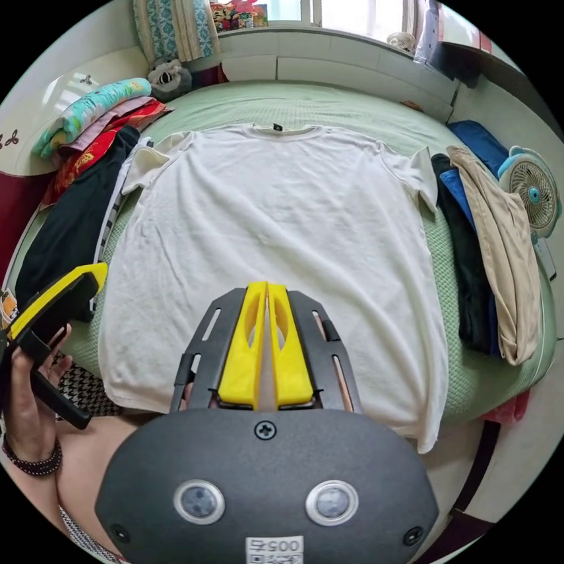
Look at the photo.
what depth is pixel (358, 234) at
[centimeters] 23.1 cm
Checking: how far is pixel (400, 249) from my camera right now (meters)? 0.223 m
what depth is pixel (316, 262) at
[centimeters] 21.3 cm
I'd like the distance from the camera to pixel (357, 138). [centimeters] 34.8 cm
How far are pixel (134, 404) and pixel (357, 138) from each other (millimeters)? 659 mm
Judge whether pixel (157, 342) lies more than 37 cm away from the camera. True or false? false
